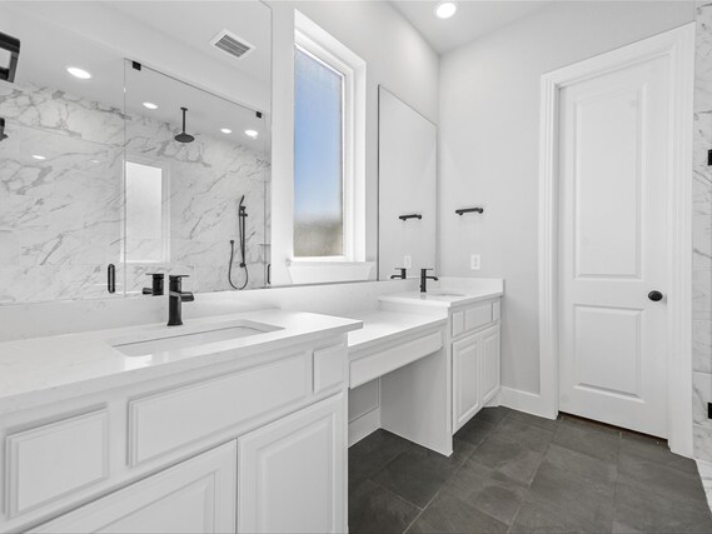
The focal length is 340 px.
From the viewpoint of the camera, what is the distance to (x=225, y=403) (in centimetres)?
86

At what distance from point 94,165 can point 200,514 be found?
3.43 feet

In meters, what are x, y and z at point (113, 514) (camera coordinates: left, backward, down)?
(0.48, -0.69, 0.49)

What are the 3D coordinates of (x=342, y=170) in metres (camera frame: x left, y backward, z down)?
(0.08, -2.11, -0.60)

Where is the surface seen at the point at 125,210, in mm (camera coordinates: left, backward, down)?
(758, -1153, -186)

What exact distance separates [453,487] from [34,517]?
1541mm

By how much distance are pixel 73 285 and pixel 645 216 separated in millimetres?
2849

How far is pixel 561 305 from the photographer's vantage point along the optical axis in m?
2.32

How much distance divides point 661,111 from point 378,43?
180 centimetres

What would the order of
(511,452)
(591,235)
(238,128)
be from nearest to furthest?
(238,128) < (511,452) < (591,235)

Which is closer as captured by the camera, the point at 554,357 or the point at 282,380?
the point at 282,380

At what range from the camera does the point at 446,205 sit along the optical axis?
280 cm

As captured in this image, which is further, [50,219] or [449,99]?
[449,99]

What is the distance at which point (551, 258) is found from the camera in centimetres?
227

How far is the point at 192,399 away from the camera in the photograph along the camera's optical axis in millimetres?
795

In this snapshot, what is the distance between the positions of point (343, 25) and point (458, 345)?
1990 mm

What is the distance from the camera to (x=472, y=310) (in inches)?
82.1

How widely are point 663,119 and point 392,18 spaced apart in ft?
6.09

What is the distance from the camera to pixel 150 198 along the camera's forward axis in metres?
1.22

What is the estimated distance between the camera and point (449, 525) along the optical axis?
4.43ft

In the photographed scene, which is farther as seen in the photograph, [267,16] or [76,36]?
[267,16]

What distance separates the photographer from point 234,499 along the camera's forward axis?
0.89 metres

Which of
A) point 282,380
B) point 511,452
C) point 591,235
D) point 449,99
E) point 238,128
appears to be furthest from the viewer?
point 449,99
